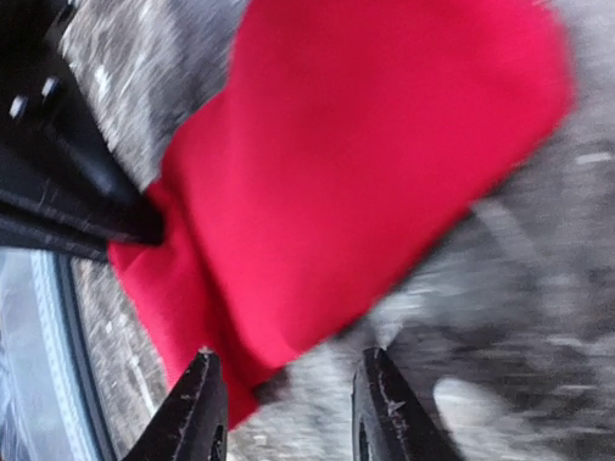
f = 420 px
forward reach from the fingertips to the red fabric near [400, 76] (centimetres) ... 3
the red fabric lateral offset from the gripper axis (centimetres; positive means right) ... +2
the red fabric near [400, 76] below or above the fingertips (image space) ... above
